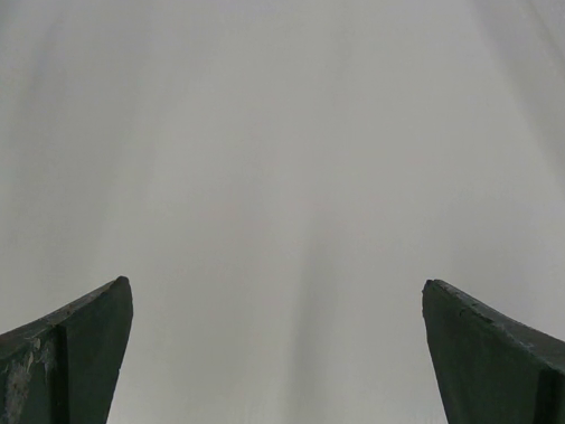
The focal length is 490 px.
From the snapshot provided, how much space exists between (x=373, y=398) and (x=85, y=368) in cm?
25.4

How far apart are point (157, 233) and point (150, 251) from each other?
0.052 feet

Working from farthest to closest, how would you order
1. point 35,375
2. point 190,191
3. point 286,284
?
point 190,191
point 286,284
point 35,375

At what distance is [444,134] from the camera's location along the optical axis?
1.306 feet

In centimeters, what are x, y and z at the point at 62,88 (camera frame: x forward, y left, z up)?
(46.6, 21.1, 11.8)

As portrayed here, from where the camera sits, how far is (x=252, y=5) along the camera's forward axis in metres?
0.48

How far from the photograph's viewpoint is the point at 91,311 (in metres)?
0.12

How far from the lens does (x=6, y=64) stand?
48.7 cm

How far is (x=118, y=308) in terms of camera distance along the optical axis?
0.14 meters

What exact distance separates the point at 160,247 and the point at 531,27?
1.244ft

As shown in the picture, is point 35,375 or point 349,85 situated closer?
point 35,375

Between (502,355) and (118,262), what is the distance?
340 mm

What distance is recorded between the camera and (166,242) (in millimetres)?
388

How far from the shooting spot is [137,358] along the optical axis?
35.4 cm

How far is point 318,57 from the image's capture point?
445 mm

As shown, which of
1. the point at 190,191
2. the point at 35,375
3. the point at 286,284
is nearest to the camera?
the point at 35,375

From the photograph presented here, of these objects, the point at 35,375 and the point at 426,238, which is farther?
the point at 426,238

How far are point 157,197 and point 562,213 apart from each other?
1.047 ft

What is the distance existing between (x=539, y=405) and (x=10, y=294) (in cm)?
40.3

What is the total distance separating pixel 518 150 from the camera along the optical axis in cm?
38.5

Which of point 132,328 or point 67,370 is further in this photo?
point 132,328

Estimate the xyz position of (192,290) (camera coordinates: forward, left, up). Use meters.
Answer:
(0.370, 0.068, -0.060)

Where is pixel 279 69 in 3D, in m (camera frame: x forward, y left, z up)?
(0.444, 0.003, 0.129)
